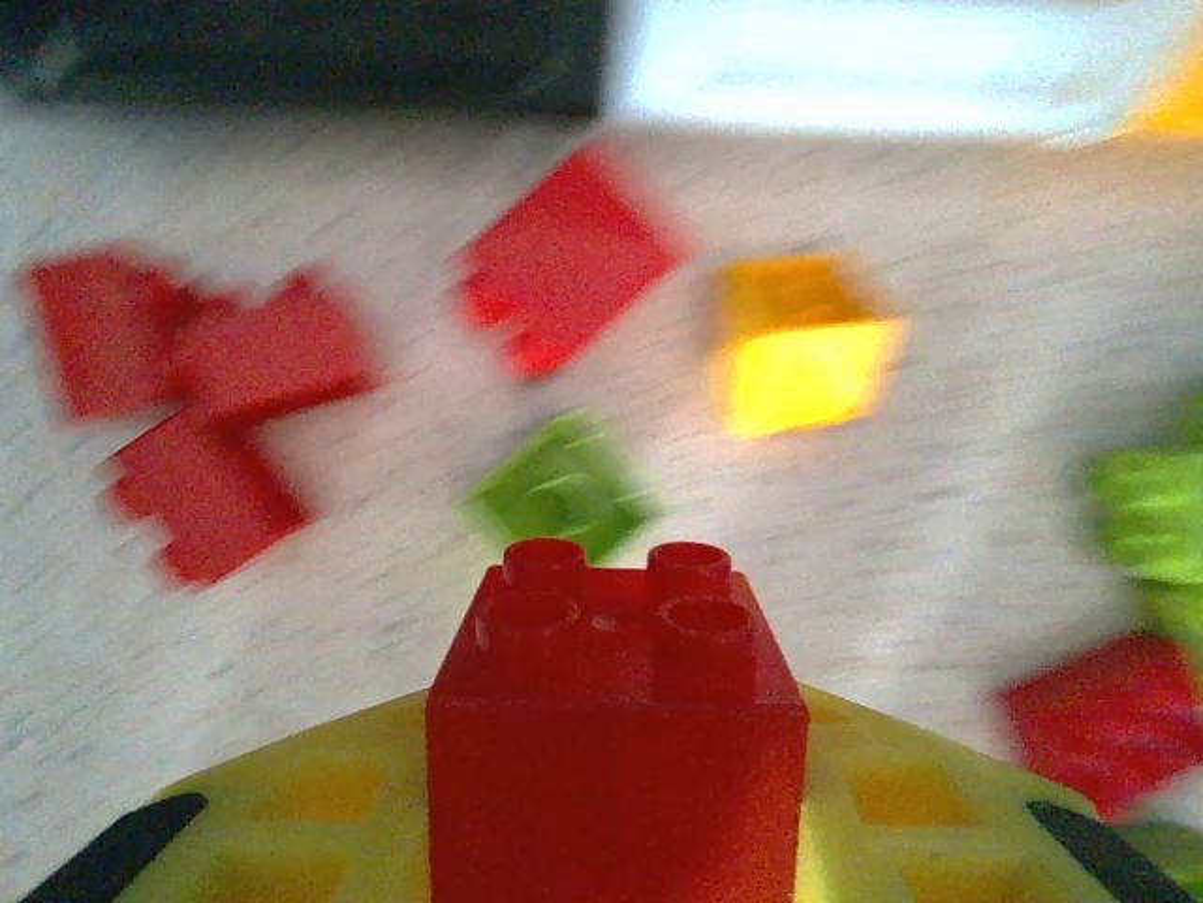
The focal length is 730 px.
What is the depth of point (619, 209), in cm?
15.2
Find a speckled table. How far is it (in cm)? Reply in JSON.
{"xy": [903, 546], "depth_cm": 19.6}
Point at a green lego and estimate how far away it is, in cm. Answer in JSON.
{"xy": [559, 486], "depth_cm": 16.2}
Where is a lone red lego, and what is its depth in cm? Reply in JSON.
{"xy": [564, 254], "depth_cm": 15.1}
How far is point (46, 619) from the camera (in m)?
0.166
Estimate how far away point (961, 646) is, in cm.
19.9
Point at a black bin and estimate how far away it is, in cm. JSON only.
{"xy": [301, 47], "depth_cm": 13.9}
